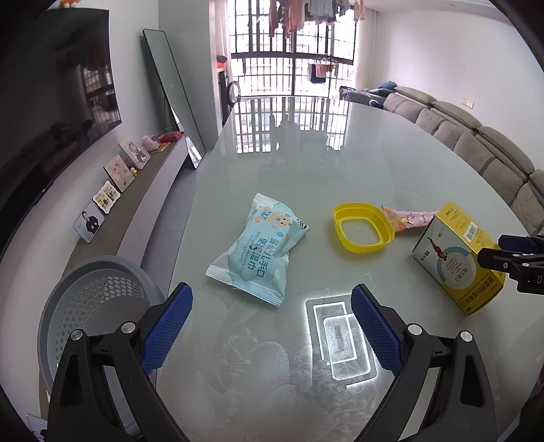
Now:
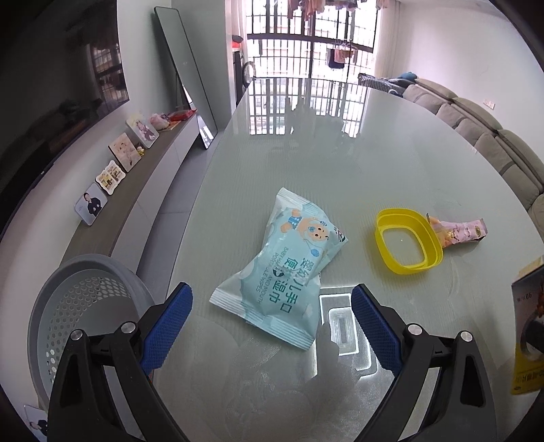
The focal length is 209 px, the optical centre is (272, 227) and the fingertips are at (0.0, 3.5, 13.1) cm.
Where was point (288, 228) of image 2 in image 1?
[261, 219]
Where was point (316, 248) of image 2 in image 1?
[281, 231]
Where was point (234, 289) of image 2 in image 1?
[223, 264]
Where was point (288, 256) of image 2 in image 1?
[260, 237]
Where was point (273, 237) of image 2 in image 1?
[250, 225]
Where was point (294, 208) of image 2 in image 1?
[266, 206]
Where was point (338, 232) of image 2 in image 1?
[300, 221]
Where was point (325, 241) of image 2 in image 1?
[288, 227]
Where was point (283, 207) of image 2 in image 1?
[257, 206]
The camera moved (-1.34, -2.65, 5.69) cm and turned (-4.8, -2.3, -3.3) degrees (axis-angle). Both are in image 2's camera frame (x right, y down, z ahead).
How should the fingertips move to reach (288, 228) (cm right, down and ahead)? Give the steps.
Match in image 1: (261, 219)
Lens distortion: small
Corrected for the turn = (261, 219) rotated by (4.8, 2.3, 3.3) degrees = (270, 201)
Shift in y = 201 - 228 = -27 px
Pixels from centre = 201 - 227 = -26 px
Depth = (focal length * move down - pixels from centre * move ahead) / shift = (209 * (-2.65) - (-26) * 5.69) / (-27) = (-553.85 - (-147.94)) / (-27) = -405.91 / (-27) = 15.0 cm
Right of the camera = (x - centre x) * depth / focal length = (288 - 272) * 15.0 / 209 = 1.1 cm
Down from the camera = (y - centre y) * depth / focal length = (228 - 227) * 15.0 / 209 = 0.1 cm
From the fingertips = (right, down, depth) - fingertips = (1.1, 0.1, 15.0) - (0.0, 3.5, 13.1) = (1.1, -3.4, 1.9) cm
Between the fingers? no
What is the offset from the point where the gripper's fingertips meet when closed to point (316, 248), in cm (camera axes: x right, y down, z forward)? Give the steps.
Match in image 1: (281, 231)
Lens distortion: small
Corrected for the turn = (281, 231) rotated by (4.8, 2.3, 3.3) degrees = (290, 214)
Shift in y = 214 - 248 = -34 px
Pixels from centre = 214 - 227 = -13 px
Depth = (focal length * move down - pixels from centre * move ahead) / shift = (209 * (-2.65) - (-13) * 5.69) / (-34) = (-553.85 - (-73.97)) / (-34) = -479.88 / (-34) = 14.1 cm
Right of the camera = (x - centre x) * depth / focal length = (316 - 272) * 14.1 / 209 = 3.0 cm
Down from the camera = (y - centre y) * depth / focal length = (248 - 227) * 14.1 / 209 = 1.4 cm
From the fingertips = (right, down, depth) - fingertips = (3.0, 1.4, 14.1) - (0.0, 3.5, 13.1) = (3.0, -2.1, 1.0) cm
Between the fingers? no
